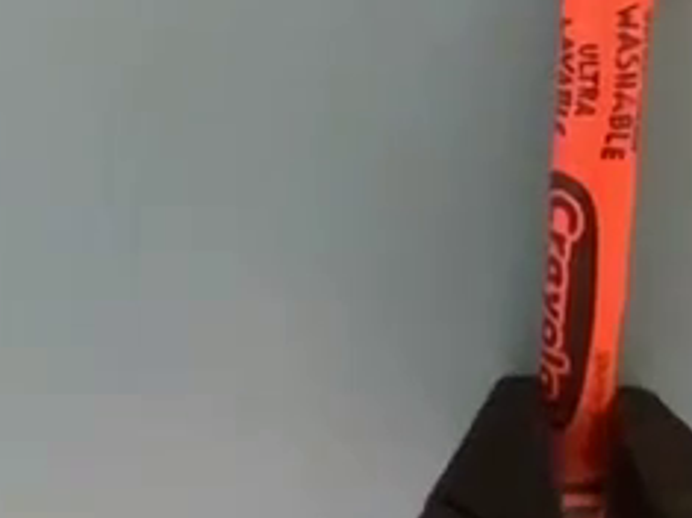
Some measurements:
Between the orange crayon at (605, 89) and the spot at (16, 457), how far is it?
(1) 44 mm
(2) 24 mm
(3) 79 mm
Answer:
(3)
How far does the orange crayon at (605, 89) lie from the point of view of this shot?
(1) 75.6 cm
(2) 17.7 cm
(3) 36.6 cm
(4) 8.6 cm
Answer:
(4)
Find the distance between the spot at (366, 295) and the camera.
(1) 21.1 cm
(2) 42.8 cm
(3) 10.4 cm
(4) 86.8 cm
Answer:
(3)
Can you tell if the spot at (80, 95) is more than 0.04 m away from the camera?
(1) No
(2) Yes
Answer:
(2)
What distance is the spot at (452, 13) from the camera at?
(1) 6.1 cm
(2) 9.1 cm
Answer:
(2)
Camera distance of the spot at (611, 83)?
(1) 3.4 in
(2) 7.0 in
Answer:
(1)
